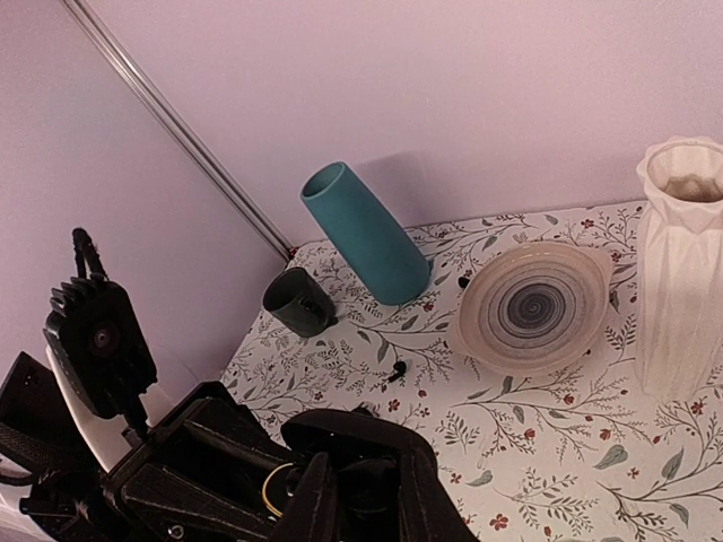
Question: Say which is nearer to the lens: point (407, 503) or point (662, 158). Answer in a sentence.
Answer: Point (407, 503) is nearer.

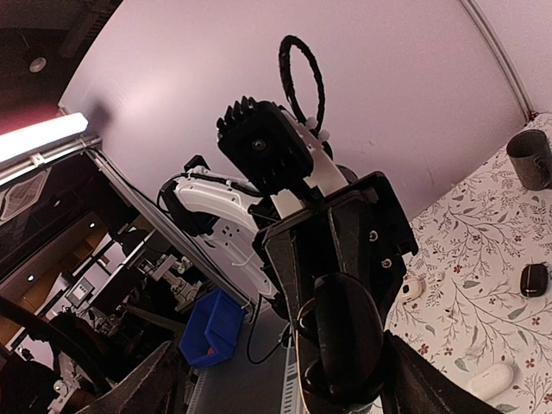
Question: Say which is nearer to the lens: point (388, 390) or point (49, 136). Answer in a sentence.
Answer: Point (388, 390) is nearer.

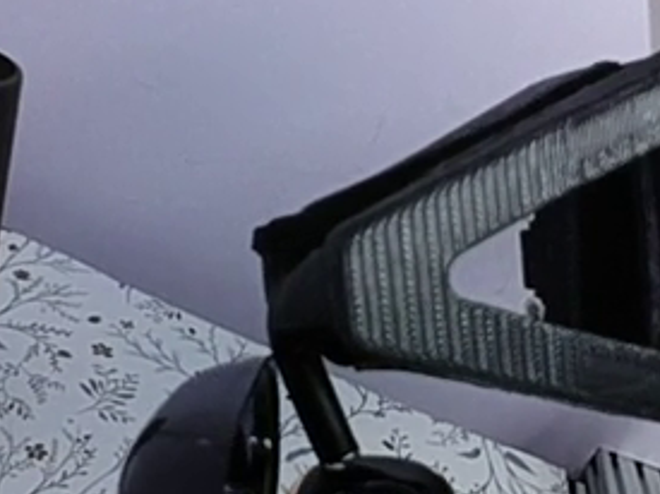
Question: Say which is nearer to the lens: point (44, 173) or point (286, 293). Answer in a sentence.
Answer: Point (286, 293) is nearer.

